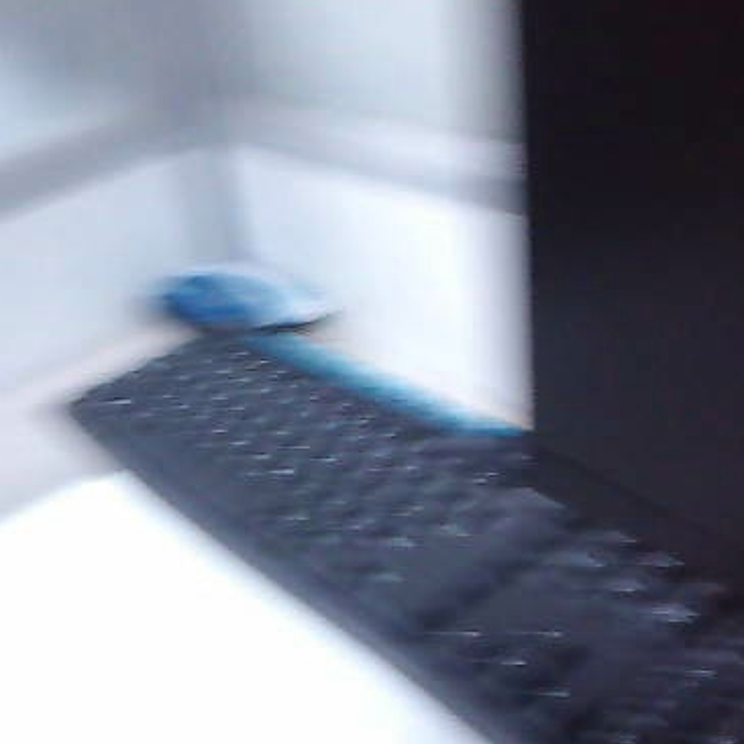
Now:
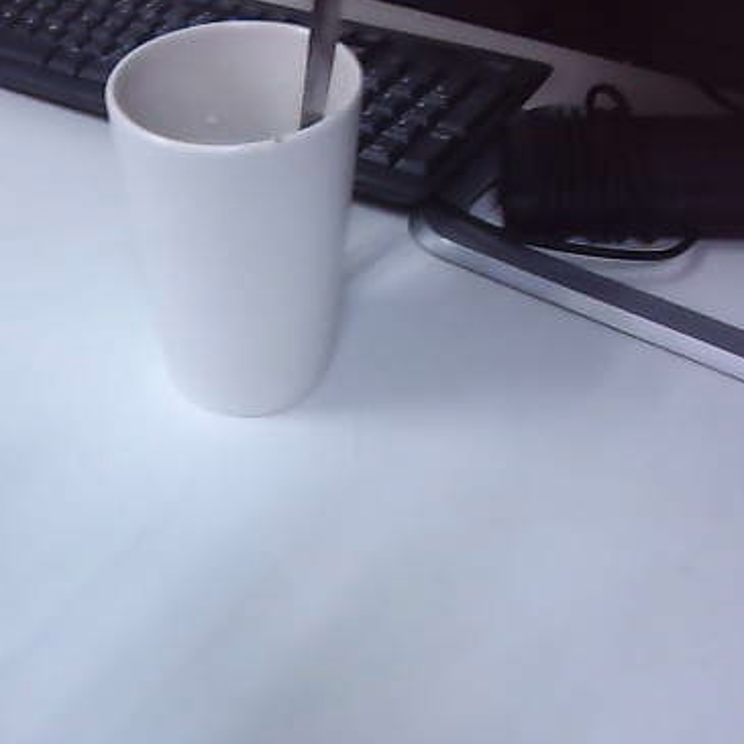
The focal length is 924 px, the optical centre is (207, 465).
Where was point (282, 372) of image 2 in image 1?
out of view
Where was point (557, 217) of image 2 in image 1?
out of view
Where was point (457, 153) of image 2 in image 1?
out of view
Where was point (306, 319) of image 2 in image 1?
out of view
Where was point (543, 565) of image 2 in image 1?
out of view
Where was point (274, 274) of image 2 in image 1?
out of view
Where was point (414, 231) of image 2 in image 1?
out of view
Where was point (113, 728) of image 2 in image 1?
out of view
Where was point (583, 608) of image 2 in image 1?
out of view
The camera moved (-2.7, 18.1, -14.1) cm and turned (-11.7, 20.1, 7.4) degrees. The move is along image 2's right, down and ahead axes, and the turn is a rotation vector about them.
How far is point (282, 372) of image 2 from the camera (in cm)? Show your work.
Same point in image 1: out of view, so can't triangulate
Depth by eye ≈ 35.6 cm
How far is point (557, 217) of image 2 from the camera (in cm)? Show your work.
Same point in image 1: out of view, so can't triangulate
Depth by eye ≈ 41.4 cm
